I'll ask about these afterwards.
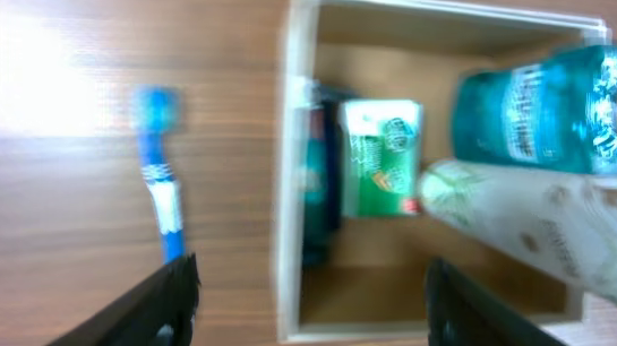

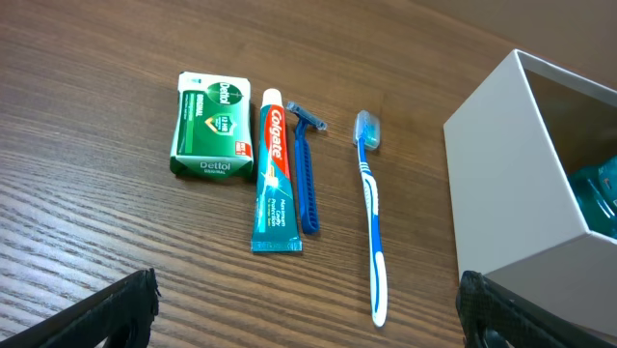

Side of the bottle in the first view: right.
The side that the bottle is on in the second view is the right.
